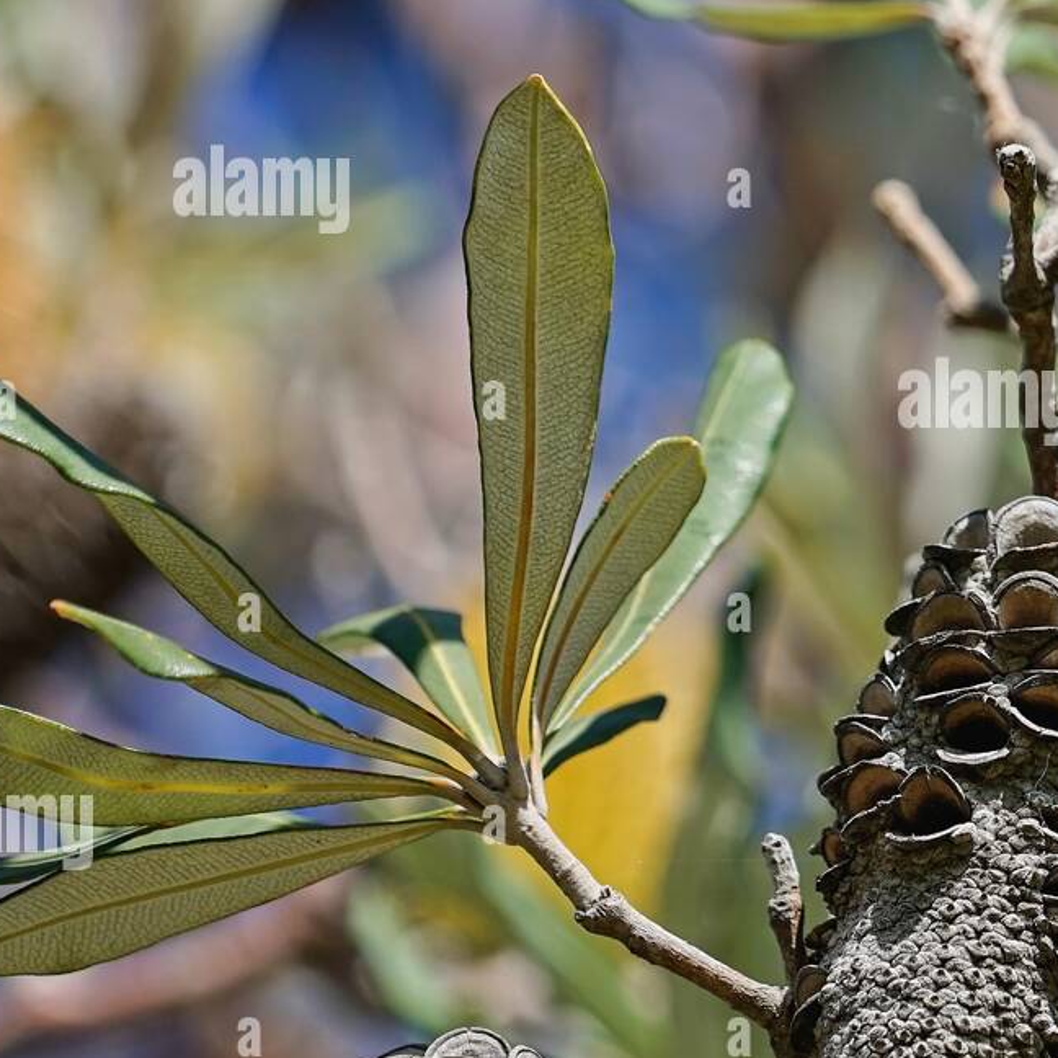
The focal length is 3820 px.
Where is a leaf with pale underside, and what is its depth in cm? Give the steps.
Location: (531, 368)
Endpoints: (513, 753), (541, 82)
Size in the image = sqrt((541 - 513)^2 + (753 - 82)^2) = 672 px
Real size: about 10.7 cm
Depth = focal length * real size / size in the image = 3820 * 10.7 / 672 = 60.8 cm
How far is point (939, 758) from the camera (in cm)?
58.9
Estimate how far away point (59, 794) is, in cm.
61.5
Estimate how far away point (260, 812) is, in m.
0.633
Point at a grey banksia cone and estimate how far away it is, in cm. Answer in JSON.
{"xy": [1004, 831], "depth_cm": 58.1}
